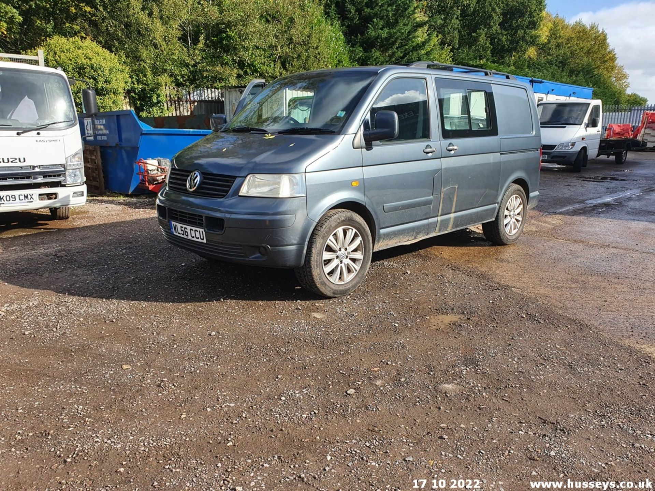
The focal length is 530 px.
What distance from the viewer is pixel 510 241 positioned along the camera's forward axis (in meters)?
7.13

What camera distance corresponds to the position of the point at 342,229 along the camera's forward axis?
190 inches

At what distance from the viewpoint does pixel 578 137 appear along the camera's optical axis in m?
16.5

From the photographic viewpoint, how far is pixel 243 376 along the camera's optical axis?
3.49 meters

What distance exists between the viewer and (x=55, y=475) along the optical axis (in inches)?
98.7

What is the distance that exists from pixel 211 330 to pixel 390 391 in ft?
5.25

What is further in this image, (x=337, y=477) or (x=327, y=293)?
(x=327, y=293)

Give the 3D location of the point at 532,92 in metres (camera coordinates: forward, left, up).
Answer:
(7.26, -2.83, 2.11)

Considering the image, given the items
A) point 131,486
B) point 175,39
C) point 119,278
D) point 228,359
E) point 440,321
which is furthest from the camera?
point 175,39

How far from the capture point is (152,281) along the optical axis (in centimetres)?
534

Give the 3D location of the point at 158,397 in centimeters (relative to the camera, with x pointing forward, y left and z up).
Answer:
(322, 104, -93)

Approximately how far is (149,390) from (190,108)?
18.6m

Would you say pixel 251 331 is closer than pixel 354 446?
No

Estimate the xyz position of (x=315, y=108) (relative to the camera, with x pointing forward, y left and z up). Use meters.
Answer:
(5.16, 0.12, 1.34)

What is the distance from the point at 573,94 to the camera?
23.5 meters

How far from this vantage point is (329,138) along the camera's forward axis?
473 cm

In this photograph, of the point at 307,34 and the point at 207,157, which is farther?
the point at 307,34

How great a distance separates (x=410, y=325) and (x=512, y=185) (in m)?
3.36

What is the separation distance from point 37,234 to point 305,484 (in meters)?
6.61

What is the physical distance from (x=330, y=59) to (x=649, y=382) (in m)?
21.5

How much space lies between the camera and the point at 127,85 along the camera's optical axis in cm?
1659

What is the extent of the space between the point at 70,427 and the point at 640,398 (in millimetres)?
3390

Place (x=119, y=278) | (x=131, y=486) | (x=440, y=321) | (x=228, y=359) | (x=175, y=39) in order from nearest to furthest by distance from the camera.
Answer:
(x=131, y=486) < (x=228, y=359) < (x=440, y=321) < (x=119, y=278) < (x=175, y=39)
